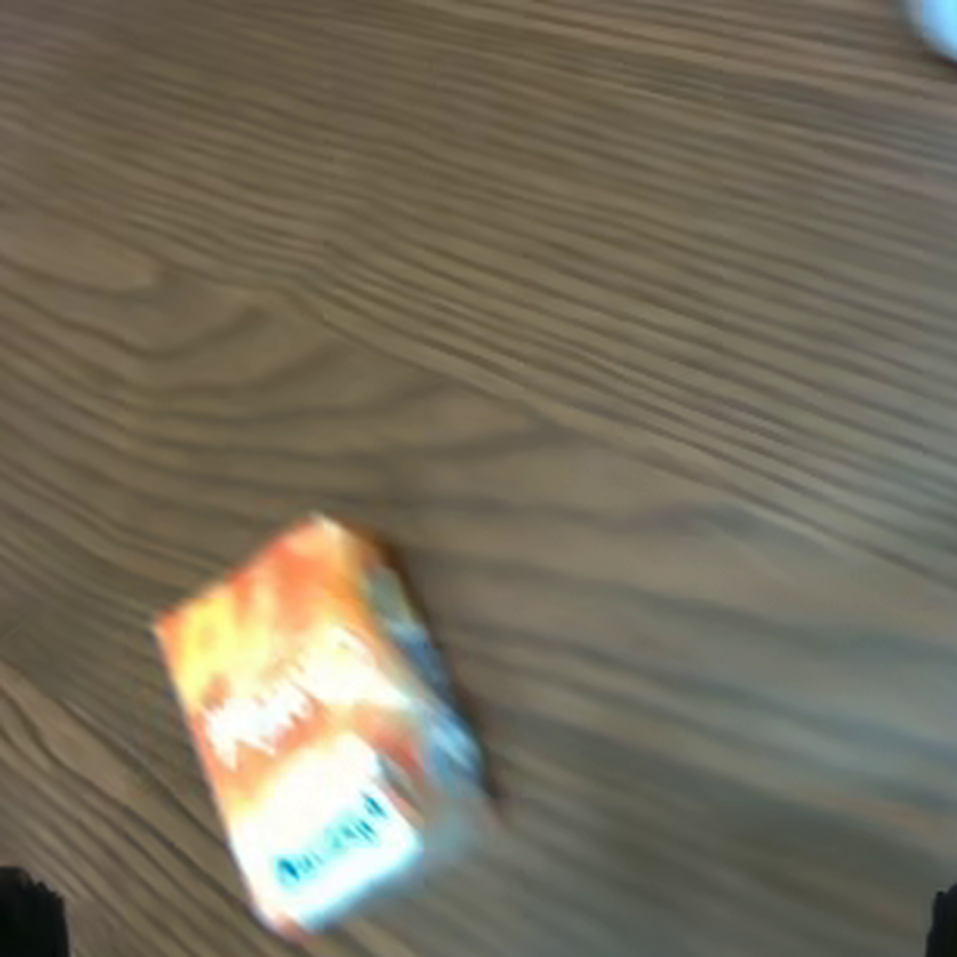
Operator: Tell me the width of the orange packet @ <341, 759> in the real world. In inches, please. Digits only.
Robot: 2.1
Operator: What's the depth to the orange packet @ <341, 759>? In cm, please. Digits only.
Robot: 20.3
